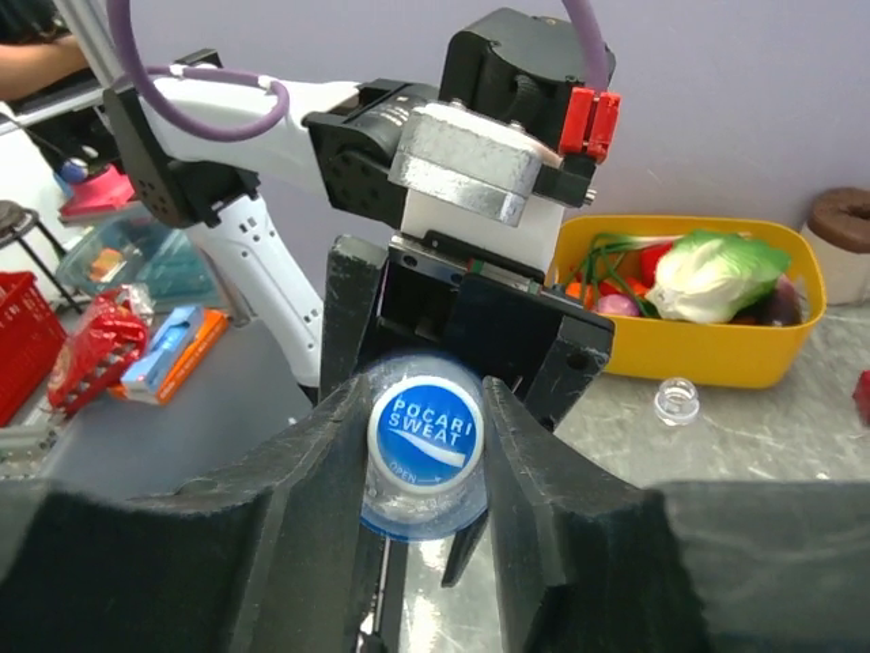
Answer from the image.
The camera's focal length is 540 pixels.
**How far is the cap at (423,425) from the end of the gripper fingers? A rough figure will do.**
17 millimeters

